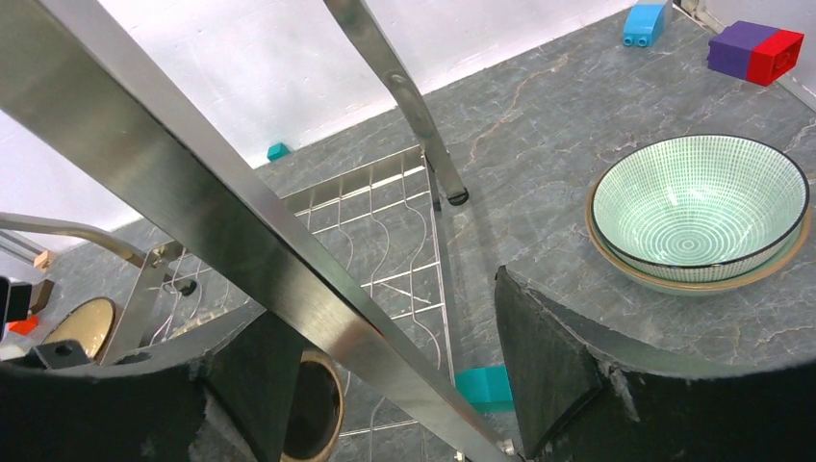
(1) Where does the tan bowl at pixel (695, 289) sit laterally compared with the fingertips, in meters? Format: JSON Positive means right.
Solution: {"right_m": 0.169}
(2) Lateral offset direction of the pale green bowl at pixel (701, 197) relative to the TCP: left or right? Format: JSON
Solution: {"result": "right"}
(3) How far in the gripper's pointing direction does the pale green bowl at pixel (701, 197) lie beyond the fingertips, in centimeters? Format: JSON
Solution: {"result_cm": 12.2}
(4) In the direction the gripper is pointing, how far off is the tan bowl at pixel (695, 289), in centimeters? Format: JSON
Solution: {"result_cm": 4.4}
